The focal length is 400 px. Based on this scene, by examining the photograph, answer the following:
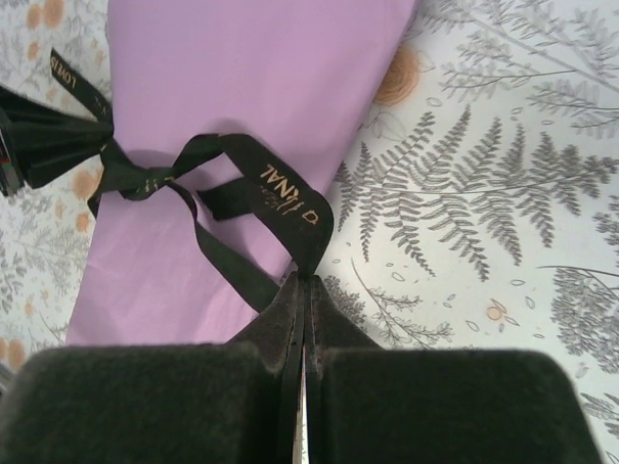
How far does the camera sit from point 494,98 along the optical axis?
226 mm

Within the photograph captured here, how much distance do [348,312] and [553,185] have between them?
5.62 inches

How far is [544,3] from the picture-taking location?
21.4 cm

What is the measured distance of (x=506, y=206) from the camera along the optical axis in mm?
224

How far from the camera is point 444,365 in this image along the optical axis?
0.109ft

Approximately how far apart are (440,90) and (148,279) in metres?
0.251

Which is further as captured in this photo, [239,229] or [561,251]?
[239,229]

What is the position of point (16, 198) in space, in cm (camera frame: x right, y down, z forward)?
(-35.4, -4.0, 48.3)

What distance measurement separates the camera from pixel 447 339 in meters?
0.240

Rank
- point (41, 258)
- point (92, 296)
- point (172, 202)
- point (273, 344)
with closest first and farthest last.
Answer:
point (273, 344)
point (172, 202)
point (92, 296)
point (41, 258)

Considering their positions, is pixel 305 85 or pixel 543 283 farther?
pixel 305 85

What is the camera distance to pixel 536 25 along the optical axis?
0.708 ft

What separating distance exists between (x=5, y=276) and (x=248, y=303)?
0.412 metres

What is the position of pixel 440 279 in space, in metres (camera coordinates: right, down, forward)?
(0.079, 0.029, 0.241)

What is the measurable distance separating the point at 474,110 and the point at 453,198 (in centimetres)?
5.2

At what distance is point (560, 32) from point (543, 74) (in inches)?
0.87

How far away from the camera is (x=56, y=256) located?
44.1 centimetres

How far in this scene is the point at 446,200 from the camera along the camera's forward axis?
0.239m

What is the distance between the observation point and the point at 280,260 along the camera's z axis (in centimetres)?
26.0

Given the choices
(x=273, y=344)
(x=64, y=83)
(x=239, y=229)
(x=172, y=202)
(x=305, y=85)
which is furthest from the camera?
(x=64, y=83)

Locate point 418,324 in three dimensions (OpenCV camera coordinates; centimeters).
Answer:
(6.8, 5.7, 24.8)

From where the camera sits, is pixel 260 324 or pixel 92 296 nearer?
pixel 260 324

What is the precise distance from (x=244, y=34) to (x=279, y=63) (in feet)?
0.145
